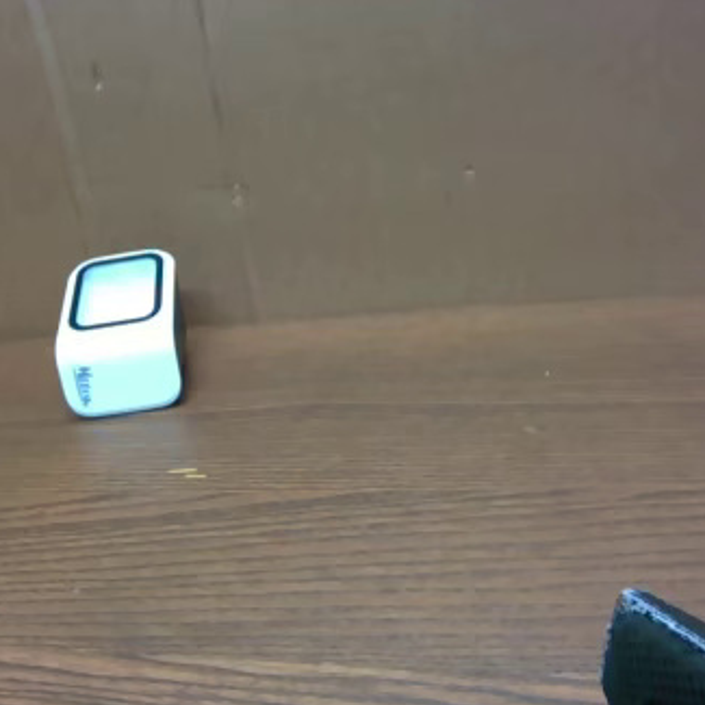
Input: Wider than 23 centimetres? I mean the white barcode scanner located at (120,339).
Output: no
